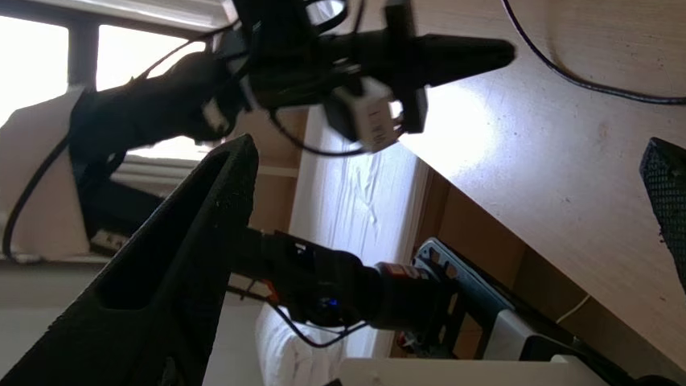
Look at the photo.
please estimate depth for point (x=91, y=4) ~2222 mm
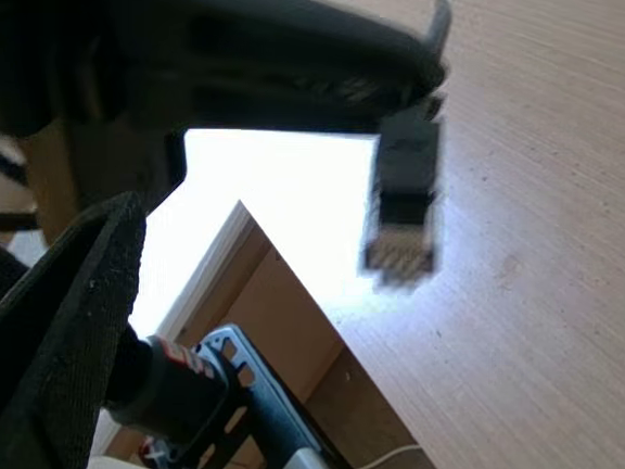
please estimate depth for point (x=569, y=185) ~449 mm
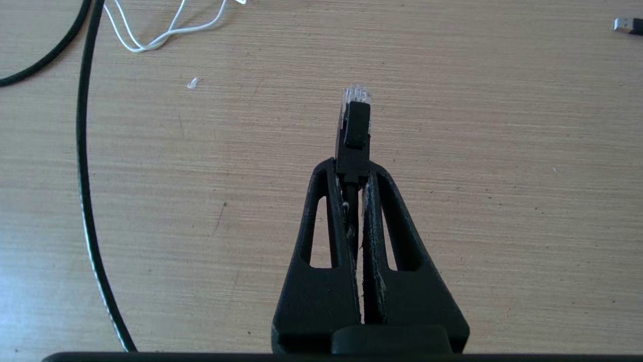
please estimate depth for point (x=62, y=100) ~304 mm
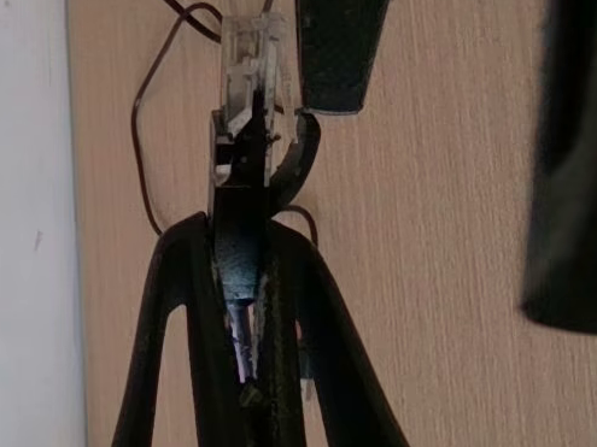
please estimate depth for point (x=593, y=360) ~362 mm
